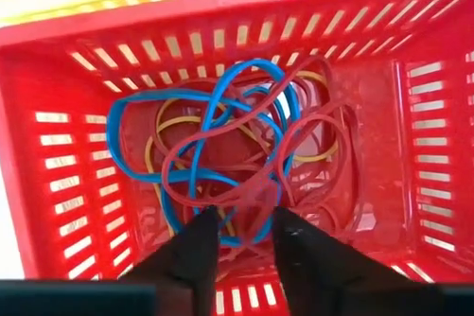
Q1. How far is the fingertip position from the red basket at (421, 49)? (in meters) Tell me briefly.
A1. About 0.092 m straight-line.

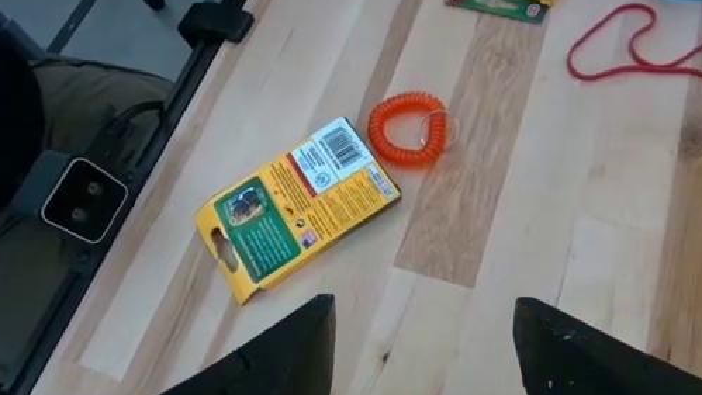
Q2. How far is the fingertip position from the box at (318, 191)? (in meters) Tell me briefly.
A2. About 0.177 m straight-line.

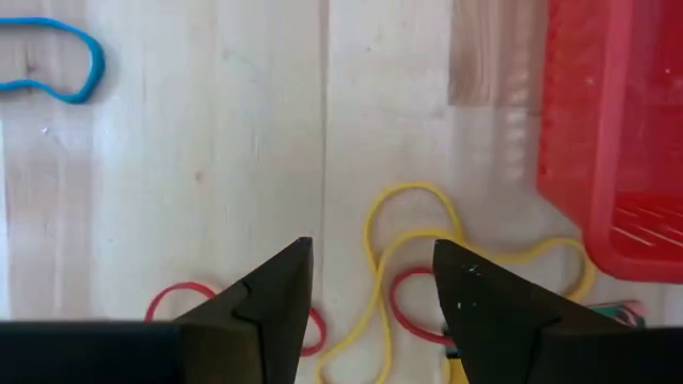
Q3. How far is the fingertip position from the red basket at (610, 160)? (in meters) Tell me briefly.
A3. About 0.064 m straight-line.

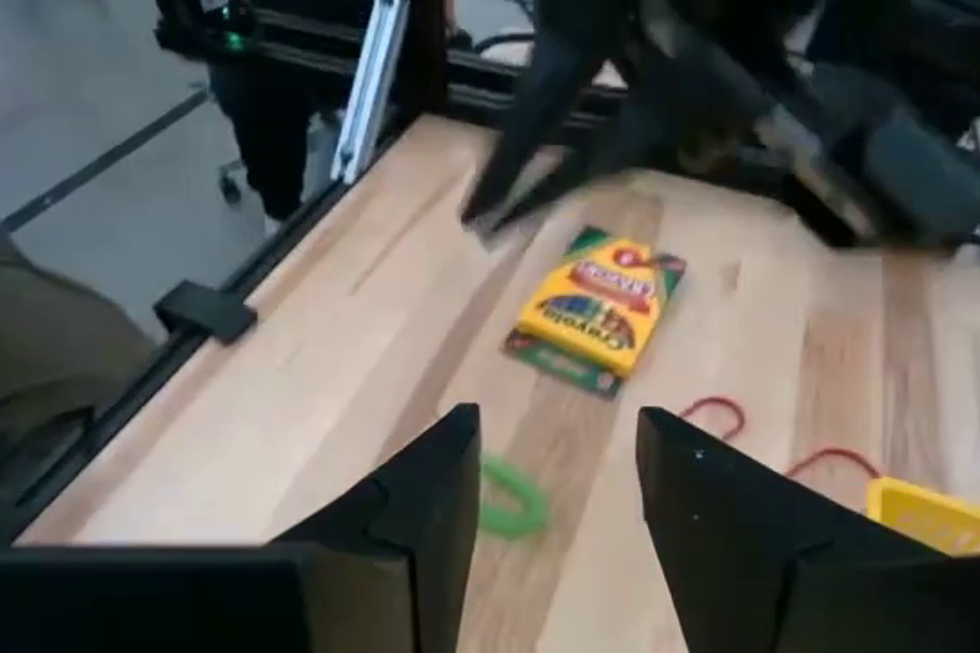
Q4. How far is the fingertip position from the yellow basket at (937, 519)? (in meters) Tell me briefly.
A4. About 0.203 m straight-line.

